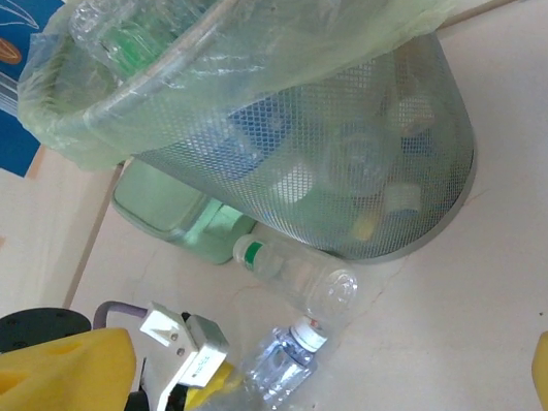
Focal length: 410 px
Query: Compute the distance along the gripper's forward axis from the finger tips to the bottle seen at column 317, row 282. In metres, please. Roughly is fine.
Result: ~0.22 m
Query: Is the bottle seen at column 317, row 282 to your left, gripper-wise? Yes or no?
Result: yes
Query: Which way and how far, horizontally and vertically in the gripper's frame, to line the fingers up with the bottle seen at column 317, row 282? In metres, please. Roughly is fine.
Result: left by 0.01 m; down by 0.15 m
